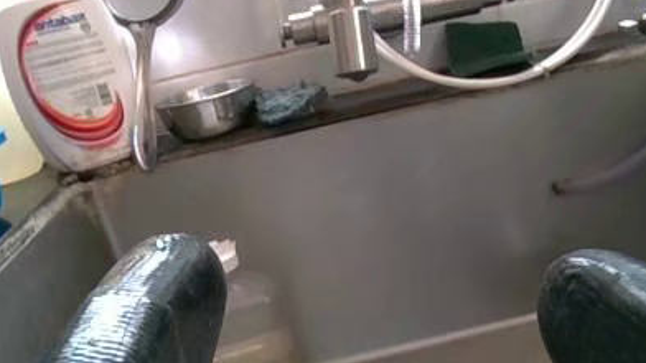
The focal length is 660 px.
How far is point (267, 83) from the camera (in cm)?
56.8
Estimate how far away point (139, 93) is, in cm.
52.2
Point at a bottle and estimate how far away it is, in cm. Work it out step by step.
Location: (65, 56)
Edge pixels: (0, 56), (111, 19)
Span in the image = √((111 − 0)² + (56 − 19)²) = 117 px
True span ≈ 8.6 cm
Distance from the camera = focal length × true span / span in the image = 660 × 8.6 / 117 = 48.5 cm
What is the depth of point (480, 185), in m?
0.559
